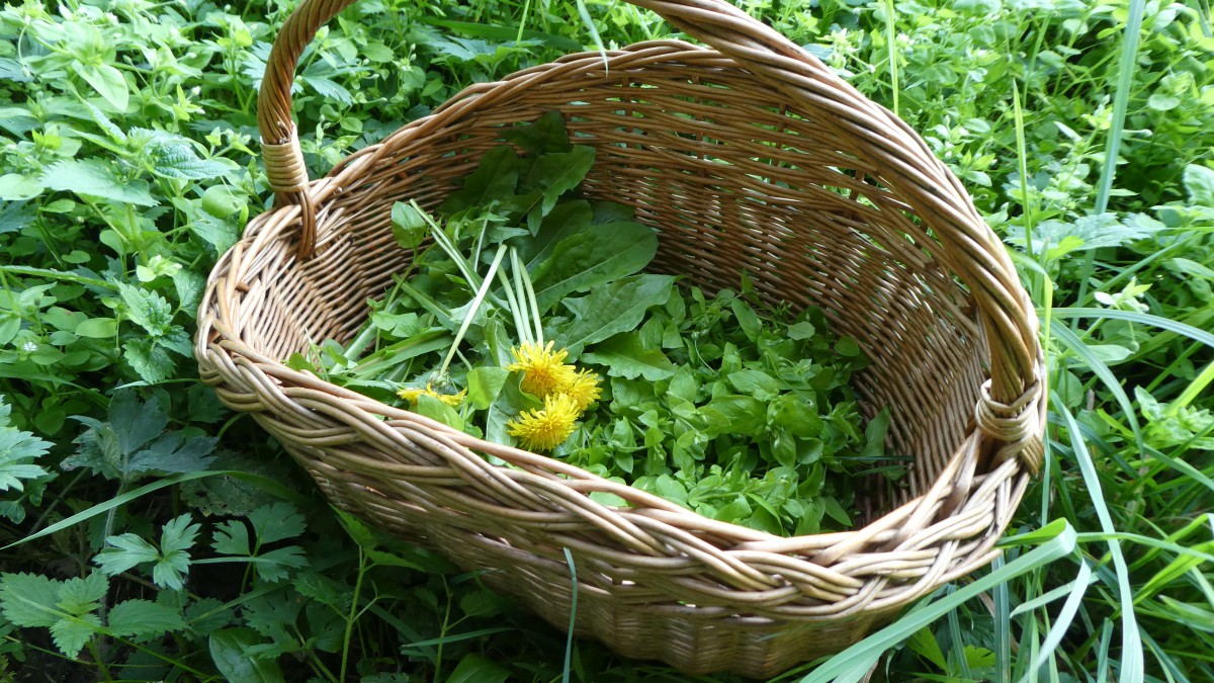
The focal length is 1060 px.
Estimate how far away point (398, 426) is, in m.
0.442
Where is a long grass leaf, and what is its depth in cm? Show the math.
Pixel: (1115, 549)
Edge pixels: (1056, 397), (1141, 678)
Apparent size = sqrt((1141 - 1056)^2 + (678 - 397)^2) = 294 px
Real size ≈ 12.6 cm
Depth = focal length * real size / apparent size = 1060 * 12.6 / 294 = 45.4 cm
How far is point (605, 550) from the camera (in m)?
0.416
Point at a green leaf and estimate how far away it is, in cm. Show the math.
Pixel: (593, 260)
Edge pixels: (535, 287), (654, 234)
Apparent size = sqrt((654 - 535)^2 + (287 - 234)^2) = 130 px
Real size ≈ 7.9 cm
Depth = focal length * real size / apparent size = 1060 * 7.9 / 130 = 64.4 cm
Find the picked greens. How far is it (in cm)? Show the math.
Pixel: (609, 350)
Edge pixels: (396, 234), (891, 472)
Apparent size = sqrt((891 - 396)^2 + (472 - 234)^2) = 549 px
Real size ≈ 31.2 cm
Depth = focal length * real size / apparent size = 1060 * 31.2 / 549 = 60.2 cm
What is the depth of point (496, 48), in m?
0.718
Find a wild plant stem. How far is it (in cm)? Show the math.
Pixel: (473, 308)
Edge pixels: (441, 374), (504, 245)
Apparent size = sqrt((504 - 441)^2 + (374 - 245)^2) = 144 px
Real size ≈ 8.2 cm
Depth = focal length * real size / apparent size = 1060 * 8.2 / 144 = 60.4 cm
